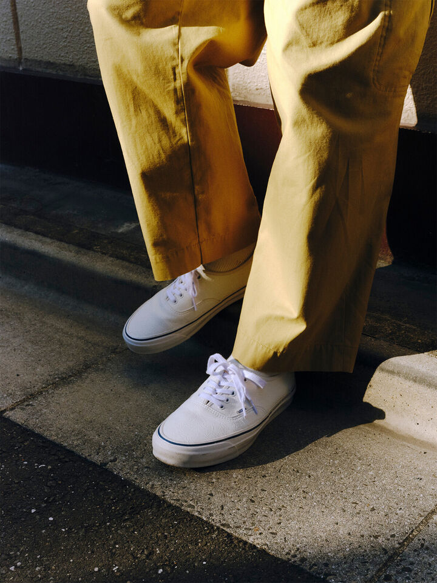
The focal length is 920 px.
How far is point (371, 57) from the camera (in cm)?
123.5
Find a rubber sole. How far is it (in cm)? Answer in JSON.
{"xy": [215, 447], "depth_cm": 137.4}
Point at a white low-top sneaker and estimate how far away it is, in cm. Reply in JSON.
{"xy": [221, 415], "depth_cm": 140.4}
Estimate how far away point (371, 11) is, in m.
1.221
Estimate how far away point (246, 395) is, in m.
1.411
